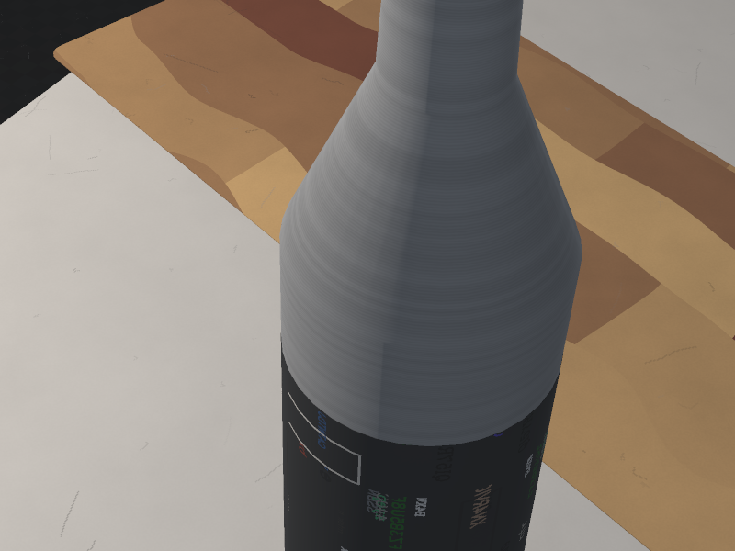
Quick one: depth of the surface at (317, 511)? The distance between the lens and the surface at (317, 511) is 15.0 in.
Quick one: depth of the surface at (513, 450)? The distance between the lens and the surface at (513, 450) is 14.0 in.
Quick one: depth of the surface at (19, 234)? The distance between the lens and the surface at (19, 234) is 24.0 in.
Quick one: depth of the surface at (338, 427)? The distance between the lens and the surface at (338, 427) is 13.7 in.
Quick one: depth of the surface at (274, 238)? The distance between the lens and the surface at (274, 238) is 24.1 in.
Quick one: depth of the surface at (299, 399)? The distance between the lens and the surface at (299, 399) is 14.0 in.
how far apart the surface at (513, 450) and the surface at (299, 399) A straight line from the surface at (513, 450) to the surface at (299, 399) would be 2.3 in long.
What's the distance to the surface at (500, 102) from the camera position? The surface at (500, 102) appears at a camera distance of 11.8 in.
